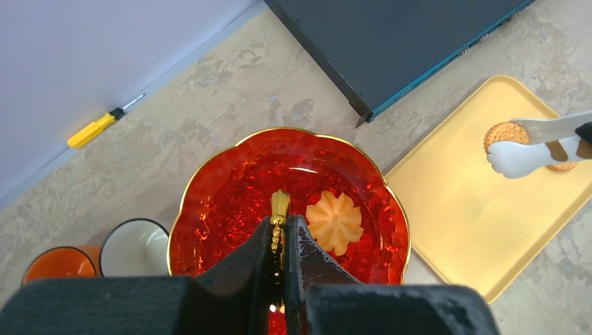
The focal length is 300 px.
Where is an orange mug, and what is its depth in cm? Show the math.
Position in the image: (64, 262)
Edge pixels: (29, 266), (97, 259)
Size in the image = sqrt((97 - 29)**2 + (266 - 259)**2) = 68 px
True size ~ 7.8 cm
Depth = focal length * true size / size in the image = 300 * 7.8 / 68 = 34.4 cm
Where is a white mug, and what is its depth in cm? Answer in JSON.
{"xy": [132, 256], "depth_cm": 39.0}
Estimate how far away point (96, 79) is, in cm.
43.7
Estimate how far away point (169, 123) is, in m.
0.479
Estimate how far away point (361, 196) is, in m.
0.215
